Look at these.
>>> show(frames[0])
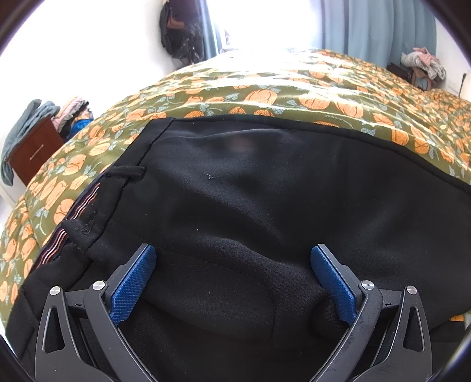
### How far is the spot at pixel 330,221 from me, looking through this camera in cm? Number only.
10.8

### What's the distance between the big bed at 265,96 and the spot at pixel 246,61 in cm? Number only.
42.9

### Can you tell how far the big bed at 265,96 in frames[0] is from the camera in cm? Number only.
23.1

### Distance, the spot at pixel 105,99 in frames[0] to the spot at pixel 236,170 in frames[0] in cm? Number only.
184.9

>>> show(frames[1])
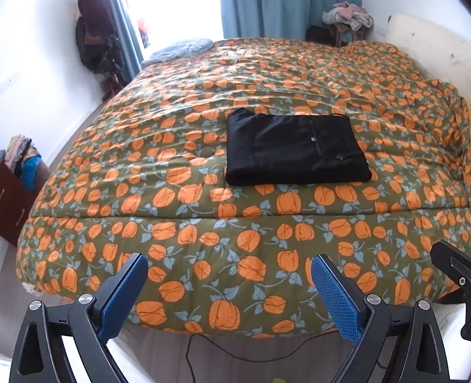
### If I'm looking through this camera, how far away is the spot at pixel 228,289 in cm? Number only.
27.2

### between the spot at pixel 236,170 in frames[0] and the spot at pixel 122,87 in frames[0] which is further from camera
spot at pixel 122,87 in frames[0]

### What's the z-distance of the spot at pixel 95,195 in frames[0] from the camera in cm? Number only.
13.5

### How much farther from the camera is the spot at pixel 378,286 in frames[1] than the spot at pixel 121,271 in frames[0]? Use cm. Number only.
17.5

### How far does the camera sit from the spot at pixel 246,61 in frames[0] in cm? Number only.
52.0

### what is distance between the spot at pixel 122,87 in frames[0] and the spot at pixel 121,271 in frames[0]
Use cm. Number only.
199.9

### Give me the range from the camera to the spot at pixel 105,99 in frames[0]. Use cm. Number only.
123.5

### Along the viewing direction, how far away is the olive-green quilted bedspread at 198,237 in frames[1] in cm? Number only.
32.7

